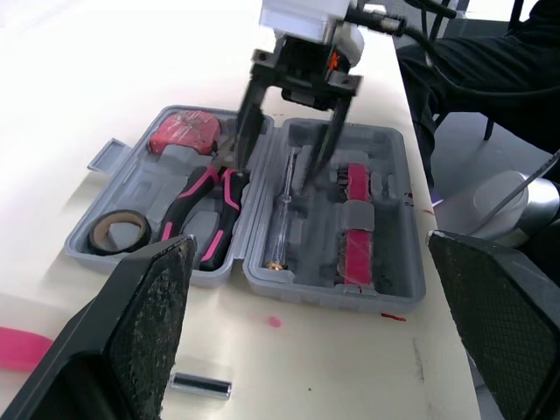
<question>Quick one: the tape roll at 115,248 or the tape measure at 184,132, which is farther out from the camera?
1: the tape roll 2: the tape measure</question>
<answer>2: the tape measure</answer>
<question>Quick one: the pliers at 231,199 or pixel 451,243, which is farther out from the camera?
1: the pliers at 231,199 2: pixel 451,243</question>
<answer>1: the pliers at 231,199</answer>
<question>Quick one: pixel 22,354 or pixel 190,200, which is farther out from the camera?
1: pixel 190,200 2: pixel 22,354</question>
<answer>1: pixel 190,200</answer>
